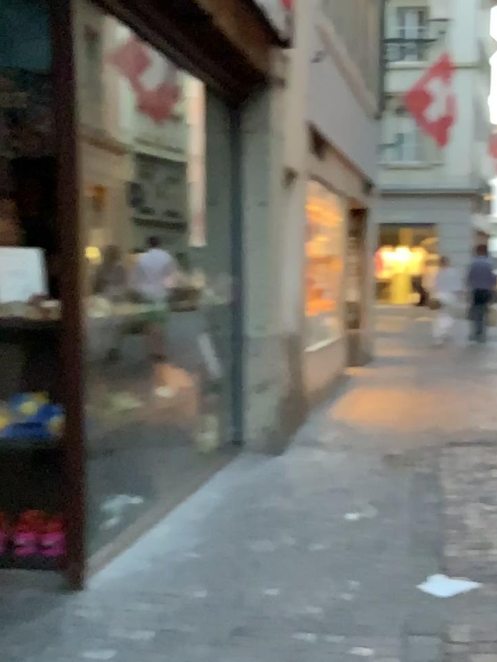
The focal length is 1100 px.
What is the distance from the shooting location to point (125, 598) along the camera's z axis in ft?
13.6

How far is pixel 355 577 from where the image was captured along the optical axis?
443 centimetres

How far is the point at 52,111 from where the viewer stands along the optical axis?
171 inches

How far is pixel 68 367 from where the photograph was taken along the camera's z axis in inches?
184

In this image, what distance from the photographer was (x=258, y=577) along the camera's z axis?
4411 mm

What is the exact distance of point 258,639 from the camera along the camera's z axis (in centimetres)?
367

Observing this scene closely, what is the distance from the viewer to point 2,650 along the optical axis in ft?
11.7
